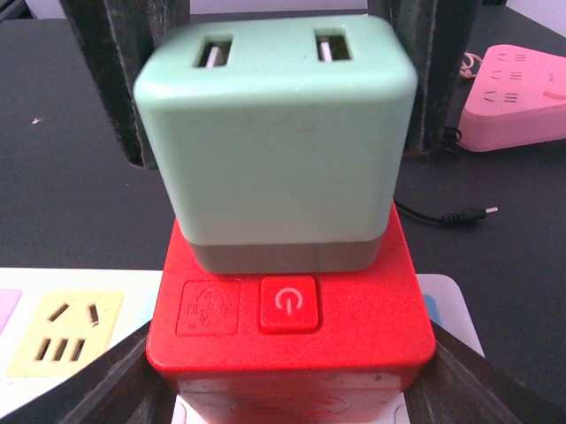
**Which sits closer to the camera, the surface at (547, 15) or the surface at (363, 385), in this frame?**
The surface at (363, 385), by the look of it.

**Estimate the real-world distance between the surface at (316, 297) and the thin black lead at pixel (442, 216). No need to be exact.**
17 cm or so.

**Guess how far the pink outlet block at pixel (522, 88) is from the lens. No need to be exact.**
26 cm, roughly.

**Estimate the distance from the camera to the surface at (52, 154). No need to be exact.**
I'd estimate 25 cm.

